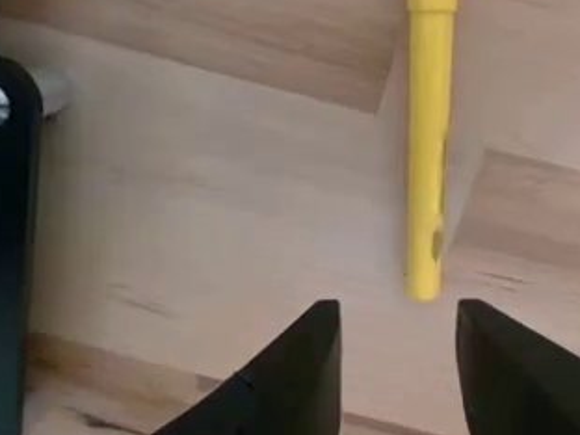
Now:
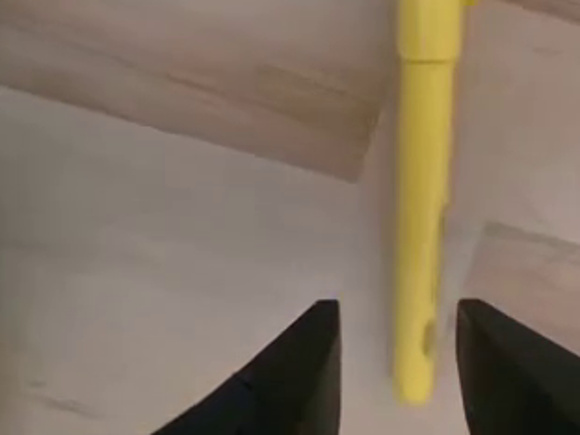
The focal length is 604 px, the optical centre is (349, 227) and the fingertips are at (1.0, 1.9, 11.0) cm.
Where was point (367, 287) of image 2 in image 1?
[384, 202]
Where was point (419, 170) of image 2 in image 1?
[425, 101]
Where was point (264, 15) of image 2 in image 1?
out of view
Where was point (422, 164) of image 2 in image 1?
[428, 97]
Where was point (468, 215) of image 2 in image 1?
[469, 143]
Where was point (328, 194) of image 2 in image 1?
[353, 124]
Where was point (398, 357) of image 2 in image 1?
[410, 262]
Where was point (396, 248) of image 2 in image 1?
[409, 170]
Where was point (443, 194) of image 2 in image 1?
[446, 125]
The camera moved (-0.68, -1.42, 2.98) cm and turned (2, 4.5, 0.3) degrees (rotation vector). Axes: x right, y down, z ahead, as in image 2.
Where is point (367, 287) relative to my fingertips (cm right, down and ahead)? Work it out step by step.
In image 1: (384, 202)
Lens distortion: small
With the camera's turn undone = (384, 202) rotated by (-2, -4.5, -0.3) degrees = (336, 223)
Parallax in y = 223 - 287 = -64 px
Pixels from centre = 223 - 227 = -4 px
Depth = (focal length * move down - pixels from centre * move ahead) / parallax = (604 * (-1.42) - (-4) * 2.98) / (-64) = (-857.68 - (-11.92)) / (-64) = -845.76 / (-64) = 13.2 cm
Right of the camera = (x - centre x) * depth / focal length = (367 - 349) * 13.2 / 604 = 0.4 cm
Down from the camera = (y - centre y) * depth / focal length = (287 - 227) * 13.2 / 604 = 1.3 cm
Offset = (right, down, depth) - fingertips = (0.4, 1.3, 13.2) - (1.0, 1.9, 11.0) = (-0.6, -0.6, 2.2) cm
Would closing now pinch that exact spot? no
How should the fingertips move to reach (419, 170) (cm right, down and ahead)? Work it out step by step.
In image 1: (425, 101)
Lens distortion: small
With the camera's turn undone = (425, 101) rotated by (-2, -4.5, -0.3) degrees = (376, 123)
Parallax in y = 123 - 170 = -47 px
Pixels from centre = 123 - 227 = -104 px
Depth = (focal length * move down - pixels from centre * move ahead) / parallax = (604 * (-1.42) - (-104) * 2.98) / (-47) = (-857.68 - (-309.92)) / (-47) = -547.76 / (-47) = 11.7 cm
Right of the camera = (x - centre x) * depth / focal length = (419 - 349) * 11.7 / 604 = 1.4 cm
Down from the camera = (y - centre y) * depth / focal length = (170 - 227) * 11.7 / 604 = -1.1 cm
Offset = (right, down, depth) - fingertips = (1.4, -1.1, 11.7) - (1.0, 1.9, 11.0) = (0.4, -3.0, 0.7) cm
Would closing now pinch that exact spot? no
